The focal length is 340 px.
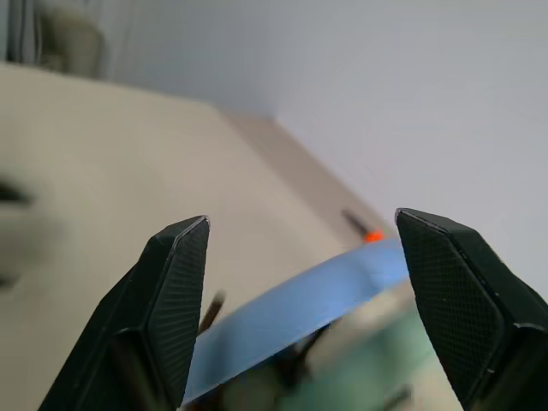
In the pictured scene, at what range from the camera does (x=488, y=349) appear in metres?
0.061

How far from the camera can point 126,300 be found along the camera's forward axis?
0.063 meters

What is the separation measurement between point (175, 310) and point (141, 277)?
10mm

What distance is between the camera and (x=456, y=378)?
2.75 inches

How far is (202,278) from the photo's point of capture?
0.313 ft

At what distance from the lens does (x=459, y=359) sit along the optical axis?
6.9 centimetres

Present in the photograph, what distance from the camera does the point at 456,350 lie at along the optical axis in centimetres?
7.0

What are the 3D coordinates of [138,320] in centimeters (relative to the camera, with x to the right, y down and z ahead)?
(-2.3, 2.0, 5.9)

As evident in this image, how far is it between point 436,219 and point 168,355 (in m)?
0.070

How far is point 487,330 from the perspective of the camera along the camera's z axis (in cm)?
6.1

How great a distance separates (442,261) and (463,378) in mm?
24

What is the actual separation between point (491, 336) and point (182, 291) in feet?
0.202

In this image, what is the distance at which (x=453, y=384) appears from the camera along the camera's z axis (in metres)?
0.071

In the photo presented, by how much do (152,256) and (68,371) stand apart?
0.025 m

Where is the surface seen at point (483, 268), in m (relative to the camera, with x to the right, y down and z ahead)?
(0.042, 0.012, 0.066)

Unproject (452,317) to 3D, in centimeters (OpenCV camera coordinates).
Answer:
(3.9, 2.4, 7.2)

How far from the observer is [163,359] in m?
0.064
